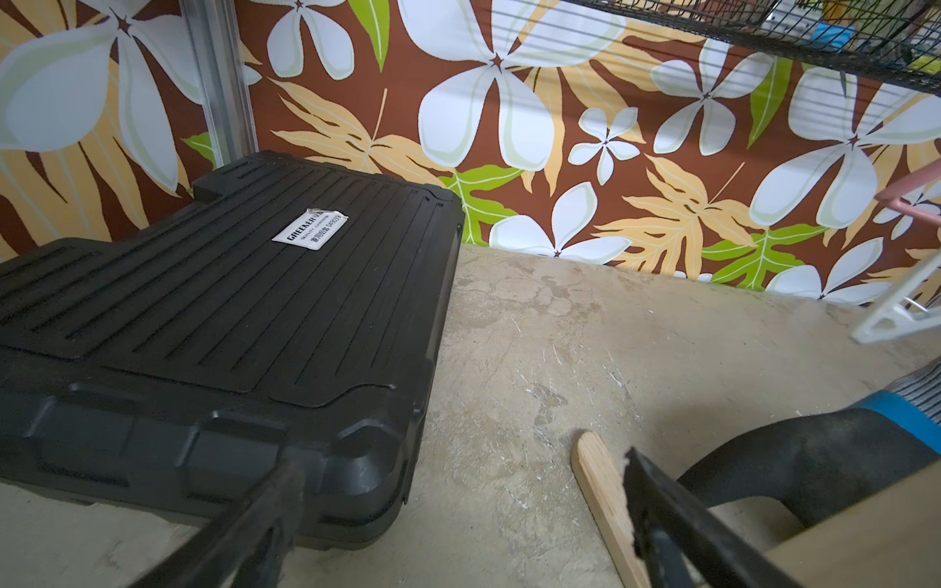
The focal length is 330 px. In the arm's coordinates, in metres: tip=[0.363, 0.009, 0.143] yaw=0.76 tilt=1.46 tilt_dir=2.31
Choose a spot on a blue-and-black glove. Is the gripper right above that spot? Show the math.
Blue-and-black glove: at (813, 458)
Where the gripper would land: below the picture
Error right in the picture ~ 0.207 m
Error up in the picture ~ 0.053 m
Picture right, in the arm's axes = (cos(yaw), sin(yaw)) = (cos(0.76), sin(0.76)) = (0.725, 0.689)
Picture up, in the arm's axes = (-sin(yaw), cos(yaw)) = (-0.689, 0.725)
Move = error right * picture right + error up * picture up = 0.207 * (0.725, 0.689) + 0.053 * (-0.689, 0.725) = (0.114, 0.181) m
Goal = tip + move = (0.363, 0.009) + (0.114, 0.181) = (0.477, 0.190) m
Length of the move = sqrt(0.114**2 + 0.181**2) = 0.214 m
Lined up (within 0.02 m)? 0.214 >= 0.02, so no
